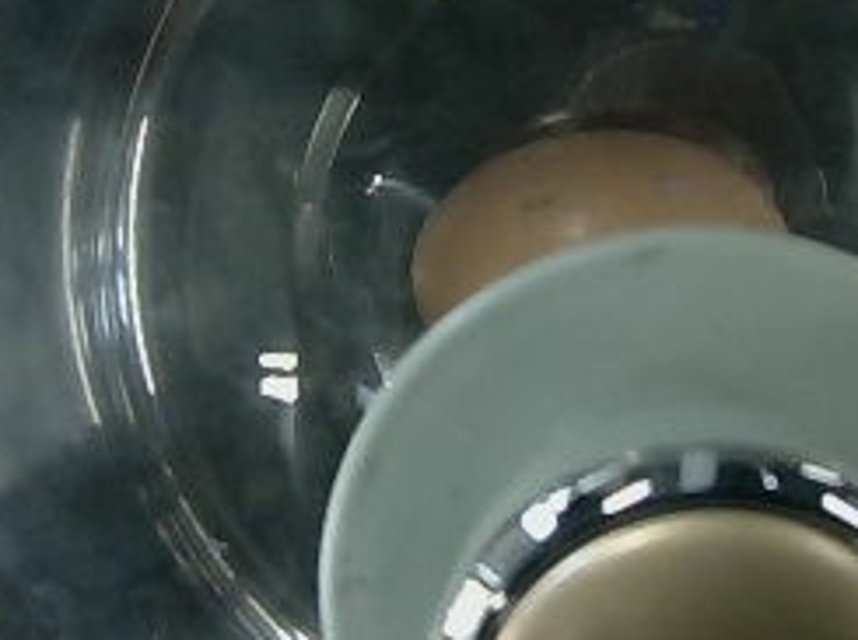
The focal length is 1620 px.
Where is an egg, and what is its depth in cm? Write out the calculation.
Location: (583, 183)
Edge pixels: (416, 247), (738, 164)
Span in pixels = √((738 - 416)² + (247 - 164)²) = 333 px
Actual span ≈ 5.6 cm
Distance = focal length · actual span / span in pixels = 1620 · 5.6 / 333 = 27.2 cm
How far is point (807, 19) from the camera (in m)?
0.266
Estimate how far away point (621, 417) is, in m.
0.144
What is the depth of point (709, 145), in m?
0.271
